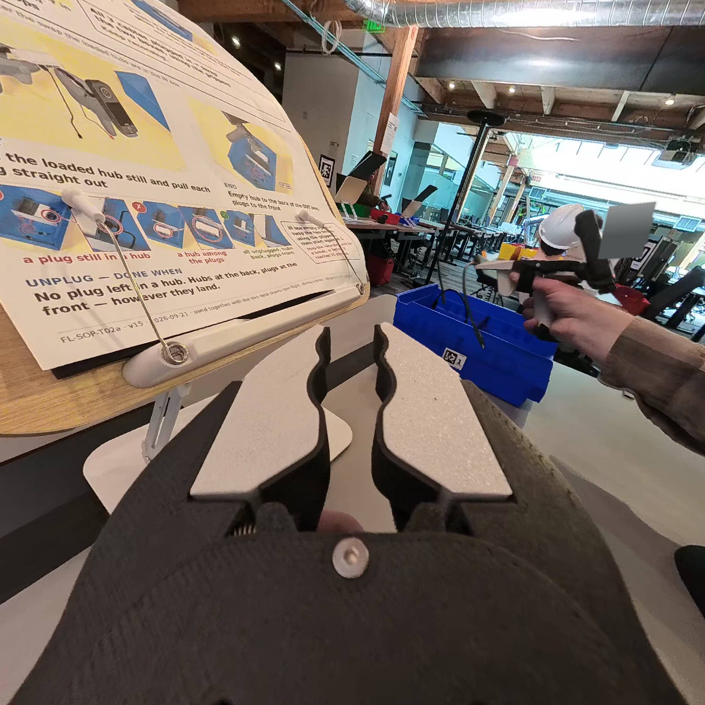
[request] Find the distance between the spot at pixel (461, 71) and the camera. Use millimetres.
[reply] 3597 millimetres
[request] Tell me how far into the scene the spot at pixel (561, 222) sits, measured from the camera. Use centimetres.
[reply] 148.6 centimetres
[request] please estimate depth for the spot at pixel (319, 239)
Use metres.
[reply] 0.285 metres
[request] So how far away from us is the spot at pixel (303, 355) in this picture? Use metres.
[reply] 0.104 metres
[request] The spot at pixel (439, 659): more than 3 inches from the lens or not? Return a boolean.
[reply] False
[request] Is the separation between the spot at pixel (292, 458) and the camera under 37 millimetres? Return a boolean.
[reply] False
